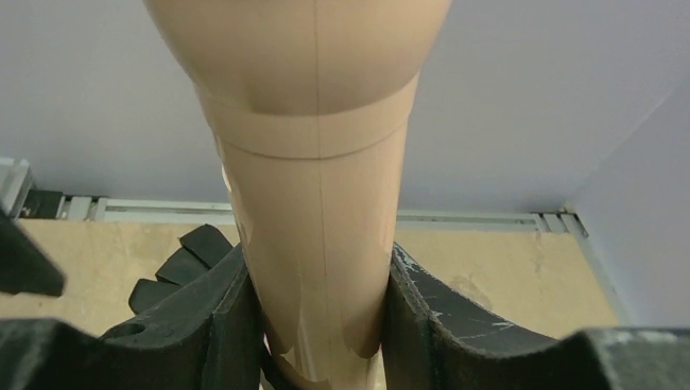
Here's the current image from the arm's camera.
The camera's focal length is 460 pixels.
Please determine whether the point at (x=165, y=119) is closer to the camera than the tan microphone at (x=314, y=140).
no
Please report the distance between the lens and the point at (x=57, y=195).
53.0 cm
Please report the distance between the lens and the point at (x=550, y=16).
45.8 cm
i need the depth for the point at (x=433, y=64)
48.8 cm
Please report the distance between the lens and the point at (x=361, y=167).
6.8 cm
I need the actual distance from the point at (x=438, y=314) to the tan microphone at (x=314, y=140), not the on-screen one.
4.0 cm
